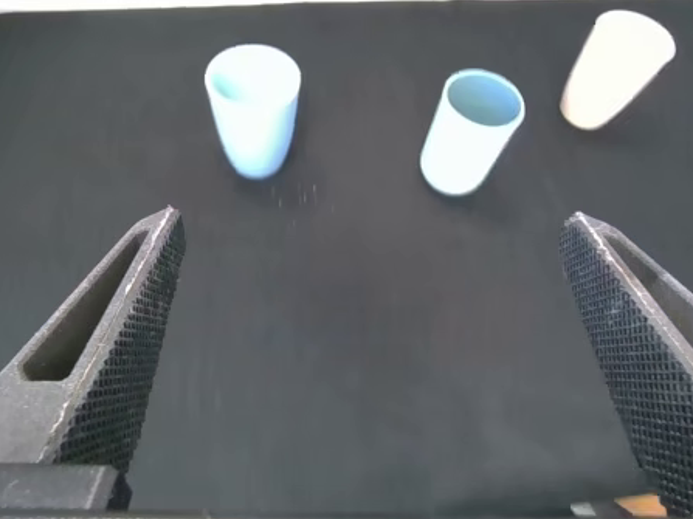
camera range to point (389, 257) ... 45.3cm
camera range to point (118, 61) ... 55.0cm
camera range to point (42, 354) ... 8.1cm
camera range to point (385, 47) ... 59.4cm
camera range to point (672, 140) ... 57.0cm
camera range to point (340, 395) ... 38.6cm
